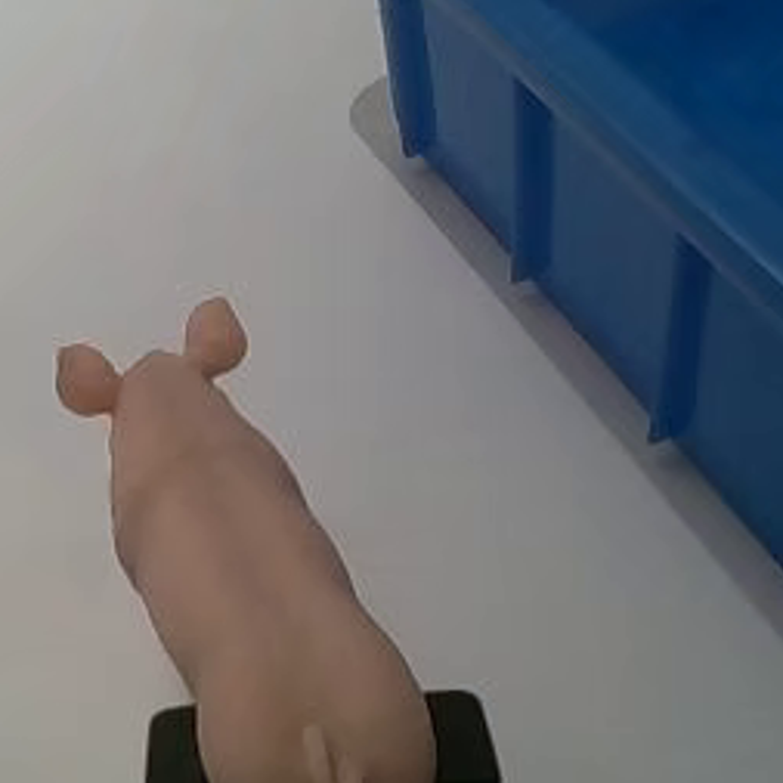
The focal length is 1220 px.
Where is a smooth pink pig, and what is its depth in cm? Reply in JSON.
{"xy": [236, 589], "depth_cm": 14.5}
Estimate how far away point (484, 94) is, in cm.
22.2
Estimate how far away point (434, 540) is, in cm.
21.3
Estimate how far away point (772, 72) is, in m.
0.269
